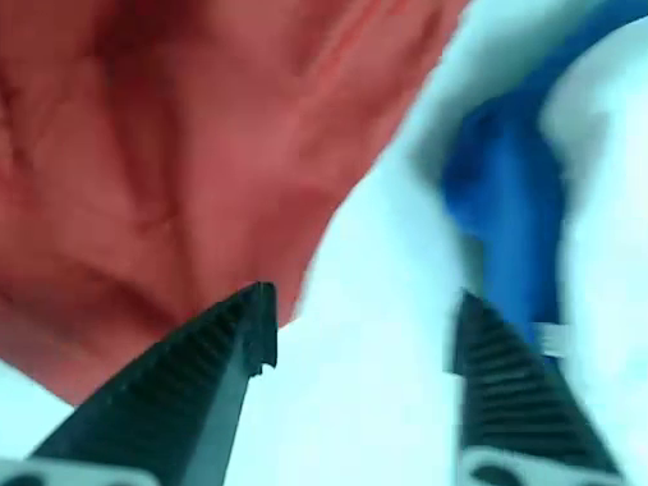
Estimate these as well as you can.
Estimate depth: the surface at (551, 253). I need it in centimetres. 21.2
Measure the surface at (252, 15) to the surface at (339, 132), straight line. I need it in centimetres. 5.0
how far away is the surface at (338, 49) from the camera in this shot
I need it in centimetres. 20.1
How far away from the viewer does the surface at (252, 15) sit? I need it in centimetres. 18.8
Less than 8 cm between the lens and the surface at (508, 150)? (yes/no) no
